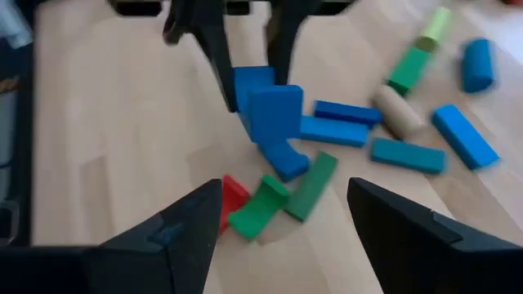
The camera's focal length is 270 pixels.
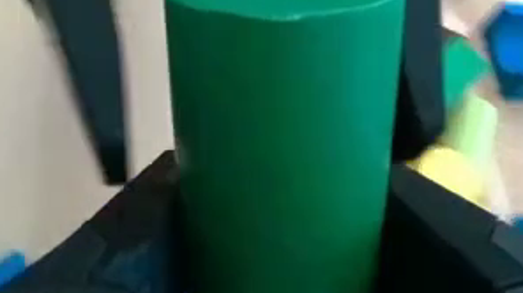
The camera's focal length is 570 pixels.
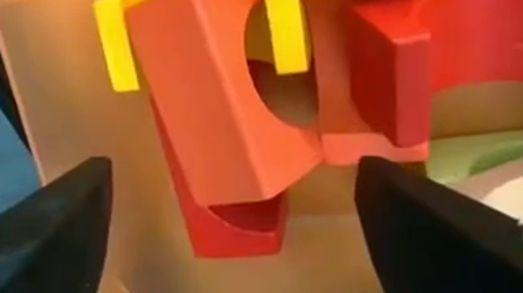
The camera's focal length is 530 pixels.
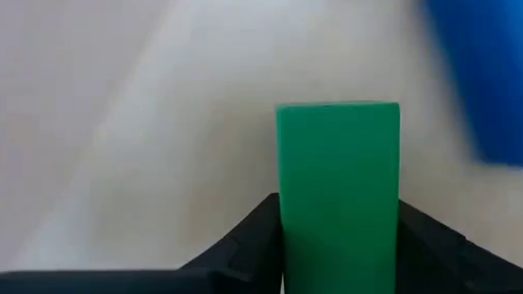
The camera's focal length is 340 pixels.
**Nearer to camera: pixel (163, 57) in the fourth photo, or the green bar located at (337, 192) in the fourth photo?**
the green bar located at (337, 192) in the fourth photo

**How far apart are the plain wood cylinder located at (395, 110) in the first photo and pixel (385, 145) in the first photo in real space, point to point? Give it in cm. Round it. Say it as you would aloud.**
four centimetres

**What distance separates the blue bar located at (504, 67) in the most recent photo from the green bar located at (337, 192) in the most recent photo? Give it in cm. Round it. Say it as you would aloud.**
eight centimetres

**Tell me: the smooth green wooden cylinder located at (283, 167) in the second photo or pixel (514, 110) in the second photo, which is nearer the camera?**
the smooth green wooden cylinder located at (283, 167) in the second photo

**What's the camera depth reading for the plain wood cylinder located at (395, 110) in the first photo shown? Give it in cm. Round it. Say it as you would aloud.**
twenty-nine centimetres

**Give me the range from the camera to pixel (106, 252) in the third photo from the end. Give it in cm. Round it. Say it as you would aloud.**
seven centimetres

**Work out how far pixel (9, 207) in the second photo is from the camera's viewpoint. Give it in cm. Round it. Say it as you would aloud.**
thirty centimetres

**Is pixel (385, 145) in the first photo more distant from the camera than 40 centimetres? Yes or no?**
no

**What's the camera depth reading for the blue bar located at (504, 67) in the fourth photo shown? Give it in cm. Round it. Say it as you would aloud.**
ten centimetres

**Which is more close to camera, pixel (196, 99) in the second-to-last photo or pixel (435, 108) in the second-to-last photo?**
pixel (196, 99) in the second-to-last photo

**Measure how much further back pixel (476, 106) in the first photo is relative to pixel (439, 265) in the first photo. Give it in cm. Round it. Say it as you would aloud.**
twenty-five centimetres

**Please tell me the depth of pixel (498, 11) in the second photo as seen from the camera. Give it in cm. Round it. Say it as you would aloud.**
forty centimetres

